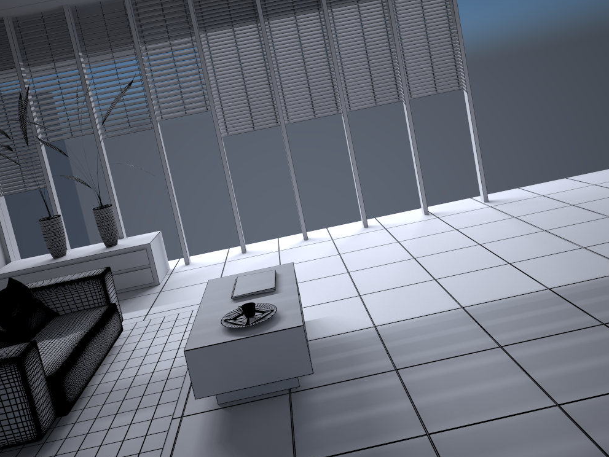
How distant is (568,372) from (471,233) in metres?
2.60

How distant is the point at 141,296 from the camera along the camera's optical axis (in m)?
5.42

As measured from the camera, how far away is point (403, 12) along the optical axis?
5.90m

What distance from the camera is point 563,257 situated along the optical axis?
422cm

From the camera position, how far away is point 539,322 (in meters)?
3.32

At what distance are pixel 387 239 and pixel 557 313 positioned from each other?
7.83 feet

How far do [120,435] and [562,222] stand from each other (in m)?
4.11

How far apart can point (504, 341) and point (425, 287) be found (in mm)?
1060

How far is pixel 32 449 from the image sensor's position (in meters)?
3.07

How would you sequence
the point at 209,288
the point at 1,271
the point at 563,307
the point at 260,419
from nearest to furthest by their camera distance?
1. the point at 260,419
2. the point at 563,307
3. the point at 209,288
4. the point at 1,271

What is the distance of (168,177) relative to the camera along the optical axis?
19.7 ft

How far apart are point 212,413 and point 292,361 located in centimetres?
52

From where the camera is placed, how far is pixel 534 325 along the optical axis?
3.28 meters

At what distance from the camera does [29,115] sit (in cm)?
577

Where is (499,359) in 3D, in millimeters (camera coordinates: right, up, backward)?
(1045, -698, -3008)

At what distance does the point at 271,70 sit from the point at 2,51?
115 inches

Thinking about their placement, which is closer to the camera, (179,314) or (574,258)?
(574,258)

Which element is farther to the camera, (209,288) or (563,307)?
(209,288)

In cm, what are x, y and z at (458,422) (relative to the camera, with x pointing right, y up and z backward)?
(70, -87, -257)

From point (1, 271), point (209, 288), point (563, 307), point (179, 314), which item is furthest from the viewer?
point (1, 271)

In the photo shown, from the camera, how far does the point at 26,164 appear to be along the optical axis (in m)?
6.01

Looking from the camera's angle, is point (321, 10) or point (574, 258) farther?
point (321, 10)

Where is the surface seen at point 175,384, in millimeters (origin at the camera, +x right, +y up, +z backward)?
(-799, -956, -3474)
